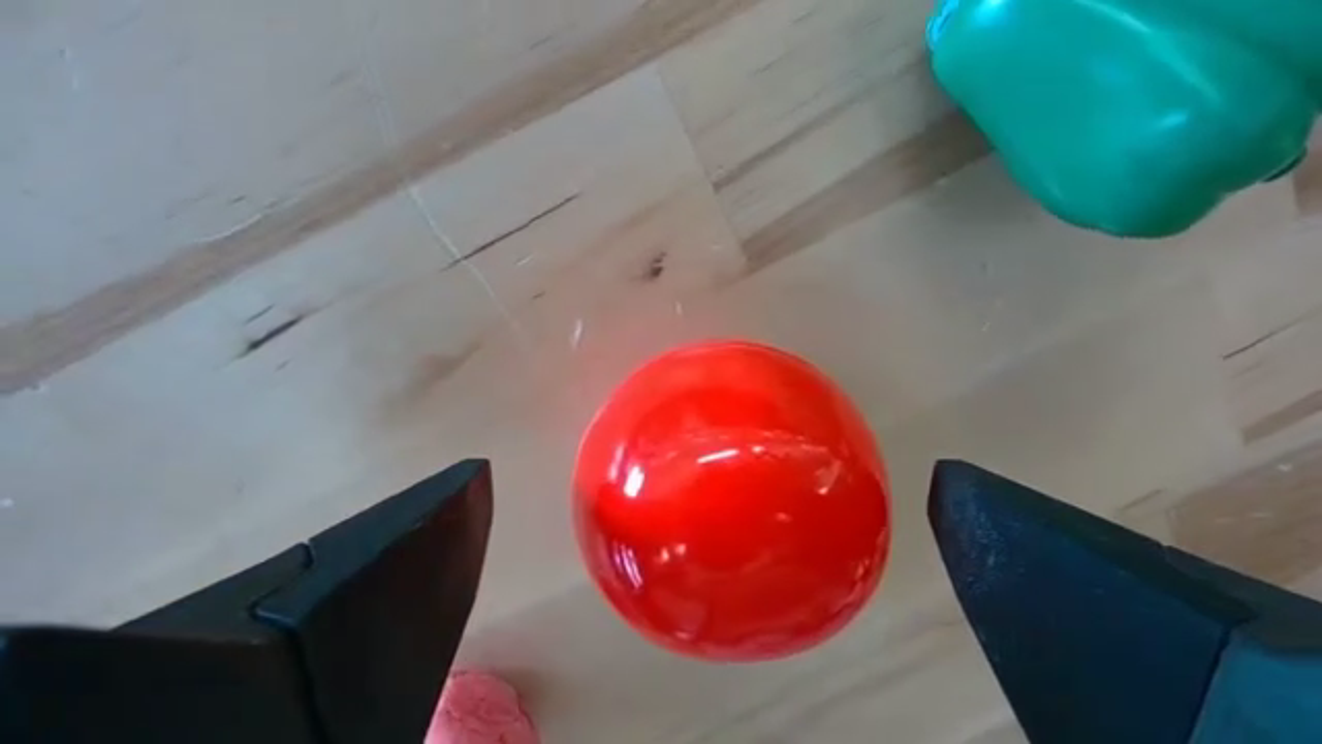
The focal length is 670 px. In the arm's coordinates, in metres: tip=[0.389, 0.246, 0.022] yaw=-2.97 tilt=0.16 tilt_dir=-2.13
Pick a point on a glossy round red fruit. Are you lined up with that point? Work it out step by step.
Glossy round red fruit: pixel (734, 497)
Where the gripper would land: (728, 495)
Offset right in the picture ≈ -0.001 m
Offset up in the picture ≈ 0.004 m
Picture right, in the arm's axes = (cos(yaw), sin(yaw)) = (cos(-2.97), sin(-2.97)) = (-0.985, -0.171)
Picture up, in the arm's axes = (-sin(yaw), cos(yaw)) = (0.171, -0.985)
Move = offset right * picture right + offset up * picture up = -0.001 * (-0.985, -0.171) + 0.004 * (0.171, -0.985) = (0.002, -0.004) m
Goal = tip + move = (0.389, 0.246) + (0.002, -0.004) = (0.391, 0.242) m
Length of the move = sqrt(0.002^2 + (-0.004)^2) = 0.004 m
Lined up (within 0.02 m)? 0.004 < 0.02, so yes
